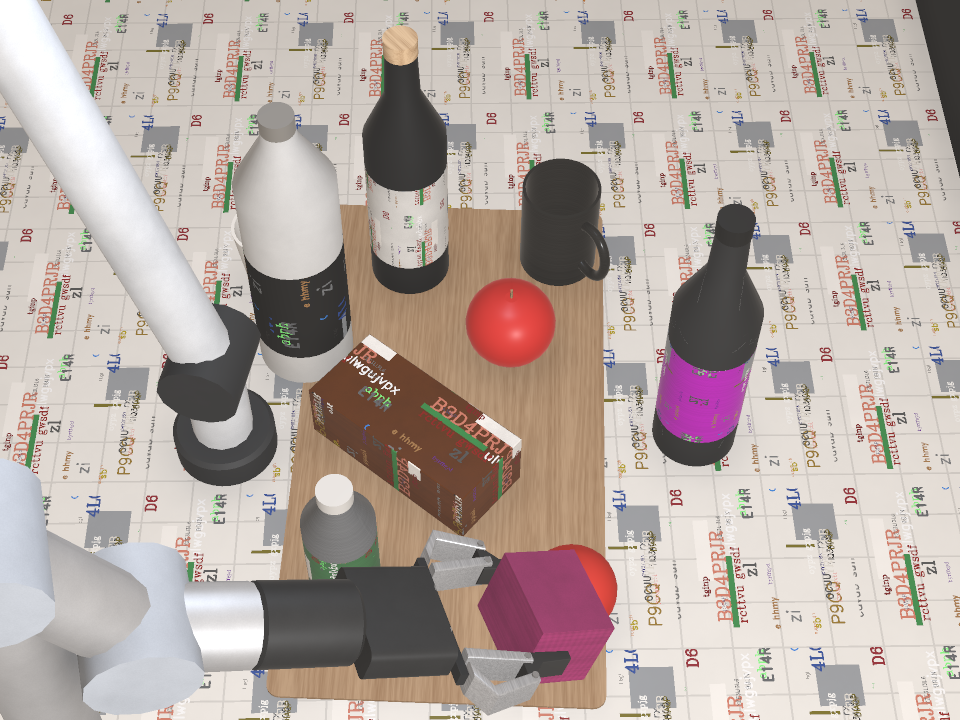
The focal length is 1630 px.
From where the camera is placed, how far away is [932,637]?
1.386 meters

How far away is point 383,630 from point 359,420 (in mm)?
440

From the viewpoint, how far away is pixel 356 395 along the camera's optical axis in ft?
4.743

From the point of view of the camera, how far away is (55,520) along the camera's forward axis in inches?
57.00

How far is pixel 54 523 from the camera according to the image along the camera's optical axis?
144.6cm

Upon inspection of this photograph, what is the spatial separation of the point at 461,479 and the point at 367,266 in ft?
1.009

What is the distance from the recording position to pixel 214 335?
4.398ft

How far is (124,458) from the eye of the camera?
4.875 ft

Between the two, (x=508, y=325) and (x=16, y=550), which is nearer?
(x=16, y=550)

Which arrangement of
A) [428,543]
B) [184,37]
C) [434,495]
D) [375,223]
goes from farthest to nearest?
1. [184,37]
2. [375,223]
3. [434,495]
4. [428,543]

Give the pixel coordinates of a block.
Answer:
(546,609)

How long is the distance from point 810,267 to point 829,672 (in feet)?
1.431

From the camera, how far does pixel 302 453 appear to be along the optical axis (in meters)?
1.487

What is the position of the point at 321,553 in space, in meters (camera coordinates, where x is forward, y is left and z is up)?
(1.306, 0.127, -0.155)

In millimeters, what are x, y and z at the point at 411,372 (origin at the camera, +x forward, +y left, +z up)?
(1461, 61, -11)

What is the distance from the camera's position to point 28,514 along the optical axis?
84.8cm

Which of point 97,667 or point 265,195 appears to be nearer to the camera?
point 97,667

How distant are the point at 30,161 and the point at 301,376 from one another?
1.350 ft
